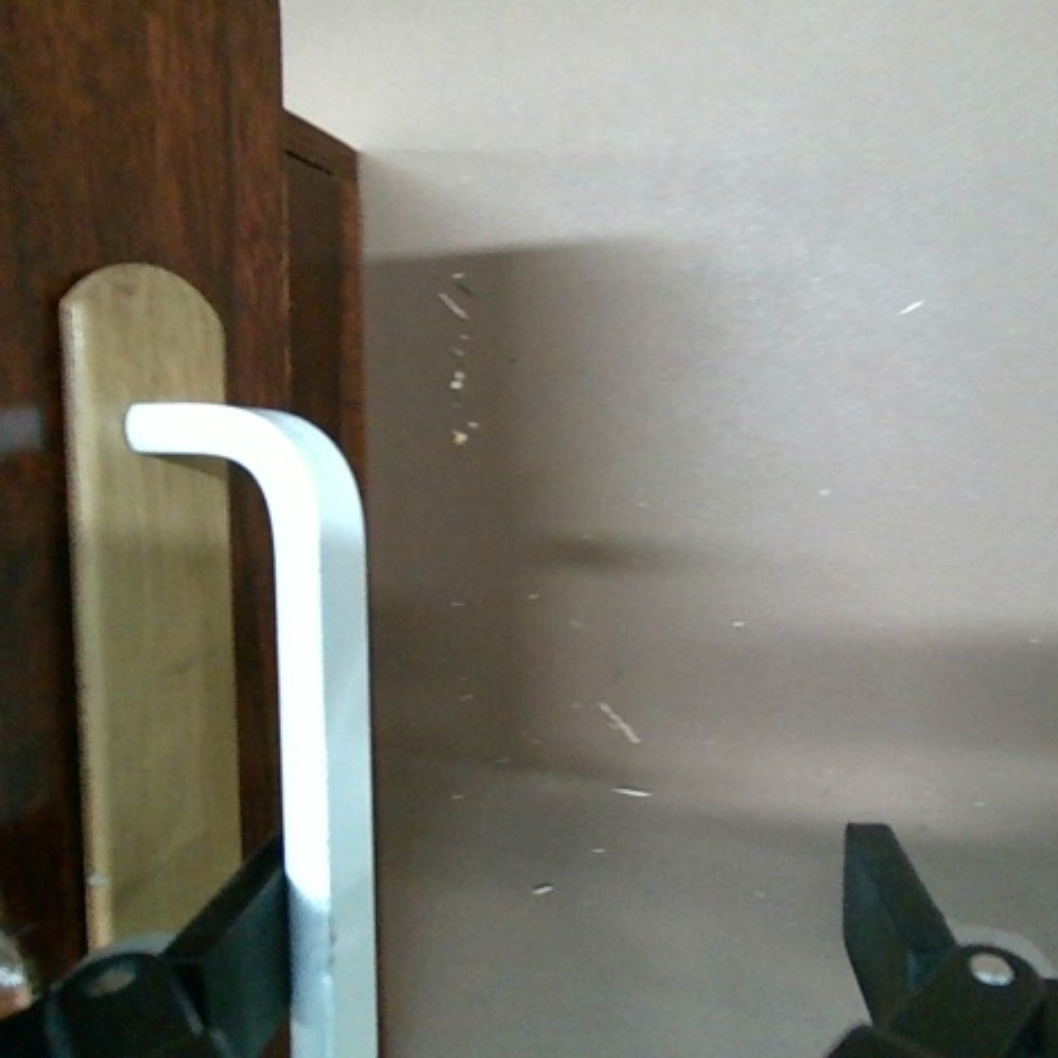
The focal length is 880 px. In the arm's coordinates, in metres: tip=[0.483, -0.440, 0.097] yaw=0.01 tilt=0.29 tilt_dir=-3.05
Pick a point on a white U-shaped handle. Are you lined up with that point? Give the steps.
White U-shaped handle: pixel (292, 460)
Spot straight below the gripper: (712, 691)
Error right in the image ≈ -0.030 m
Error up in the image ≈ 0.076 m
Image right, in the arm's axes = (cos(yaw), sin(yaw)) = (cos(0.01), sin(0.01)) = (1.000, 0.010)
Image up, in the arm's axes = (-sin(yaw), cos(yaw)) = (-0.010, 1.000)
Move = error right × image right + error up × image up = -0.030 × (1.000, 0.010) + 0.076 × (-0.010, 1.000) = (-0.031, 0.076) m
New position = tip + move = (0.483, -0.440) + (-0.031, 0.076) = (0.452, -0.364) m
Length of the move = √((-0.031)² + 0.076²) = 0.082 m
Lined up (within 0.02 m)? 0.082 ≥ 0.02, so no
